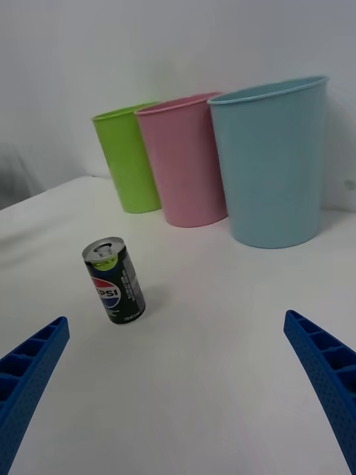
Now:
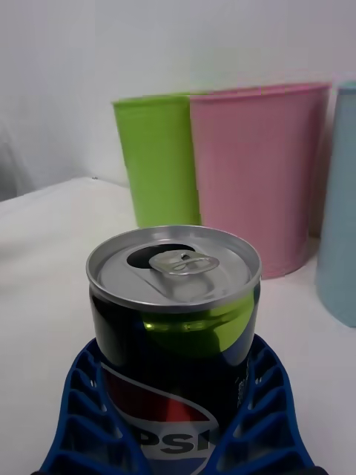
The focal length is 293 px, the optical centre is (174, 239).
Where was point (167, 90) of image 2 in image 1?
[135, 104]
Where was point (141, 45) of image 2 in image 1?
[113, 73]
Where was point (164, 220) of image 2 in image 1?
[137, 197]
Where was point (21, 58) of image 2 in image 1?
[26, 85]
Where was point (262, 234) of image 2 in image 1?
[192, 196]
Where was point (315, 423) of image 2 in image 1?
[204, 286]
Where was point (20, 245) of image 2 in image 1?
[39, 227]
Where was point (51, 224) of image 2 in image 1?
[60, 212]
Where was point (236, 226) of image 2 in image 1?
[176, 193]
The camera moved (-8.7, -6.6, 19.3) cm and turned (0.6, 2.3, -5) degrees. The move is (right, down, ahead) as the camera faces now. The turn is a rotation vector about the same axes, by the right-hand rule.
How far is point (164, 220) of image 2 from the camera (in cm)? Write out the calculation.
Match in image 1: (137, 197)
Lens distortion: small
Corrected for the turn = (137, 197) rotated by (-0.6, -2.3, 5) degrees = (129, 196)
Shift in x = 129 − 164 = -35 px
Pixels from centre = 129 − 174 = -45 px
Depth = (focal length × move right − pixels from centre × move ahead) ÷ shift = (293 × (-8.7) − (-45) × 19.3) ÷ (-35) = (-2549.1 − (-868.5)) ÷ (-35) = -1680.6 ÷ (-35) = 48.0 cm
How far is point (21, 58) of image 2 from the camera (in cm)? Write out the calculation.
Match in image 1: (26, 85)
Lens distortion: too large to triangulate
Estimated depth ≈ 89.7 cm
